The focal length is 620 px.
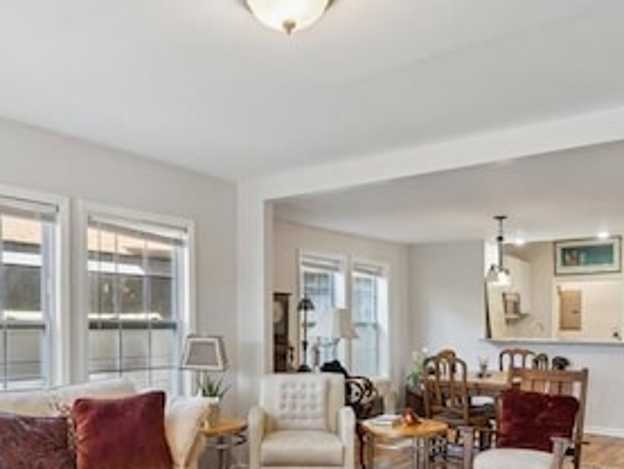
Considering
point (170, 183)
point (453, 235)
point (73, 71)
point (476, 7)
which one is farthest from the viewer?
point (453, 235)

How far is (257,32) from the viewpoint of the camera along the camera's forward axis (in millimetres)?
2734

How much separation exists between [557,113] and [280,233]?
3.58 metres

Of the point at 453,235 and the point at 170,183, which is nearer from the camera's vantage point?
the point at 170,183

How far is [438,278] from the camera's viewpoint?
8.74 m

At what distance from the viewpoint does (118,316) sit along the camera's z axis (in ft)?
14.3

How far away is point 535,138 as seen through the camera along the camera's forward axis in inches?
155

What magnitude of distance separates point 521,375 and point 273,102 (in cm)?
248

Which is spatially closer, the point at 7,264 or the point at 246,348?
the point at 7,264

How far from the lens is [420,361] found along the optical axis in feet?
23.3

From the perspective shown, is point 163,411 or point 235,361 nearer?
point 163,411

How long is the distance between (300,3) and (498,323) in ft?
24.1

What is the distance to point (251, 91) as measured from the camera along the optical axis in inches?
134

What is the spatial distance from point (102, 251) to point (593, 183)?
12.9 ft

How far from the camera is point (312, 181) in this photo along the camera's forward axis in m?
4.94

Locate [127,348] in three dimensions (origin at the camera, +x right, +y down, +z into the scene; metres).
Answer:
(-1.36, 0.85, 4.37)

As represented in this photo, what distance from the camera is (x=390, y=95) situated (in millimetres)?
3456

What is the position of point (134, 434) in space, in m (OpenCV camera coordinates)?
(-0.95, 1.06, 3.11)

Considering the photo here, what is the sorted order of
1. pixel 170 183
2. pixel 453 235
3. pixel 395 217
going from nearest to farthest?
1. pixel 170 183
2. pixel 395 217
3. pixel 453 235

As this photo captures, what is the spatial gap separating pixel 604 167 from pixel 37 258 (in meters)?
4.06

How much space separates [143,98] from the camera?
347 centimetres

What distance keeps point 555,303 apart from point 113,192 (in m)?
7.57

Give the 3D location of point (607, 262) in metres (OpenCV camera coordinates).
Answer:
(4.34, 0.48, 9.33)
